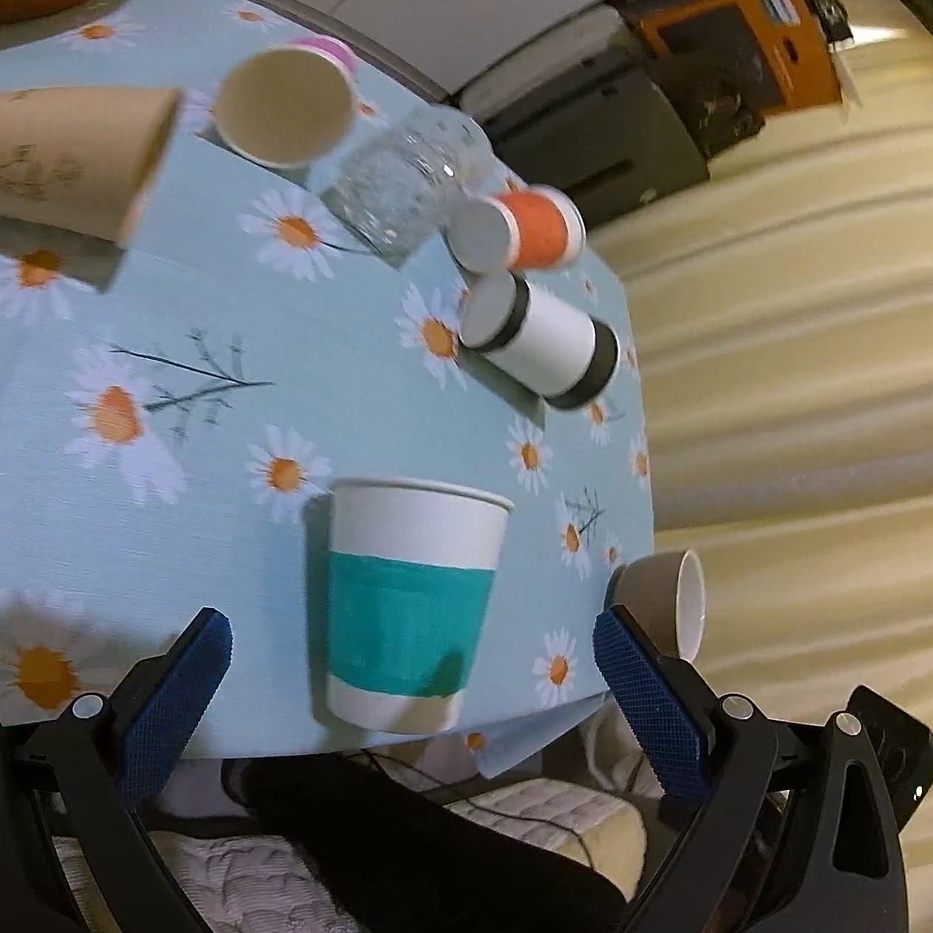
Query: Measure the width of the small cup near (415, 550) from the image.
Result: 0.06 m.
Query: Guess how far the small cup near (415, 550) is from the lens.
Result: 0.15 m.
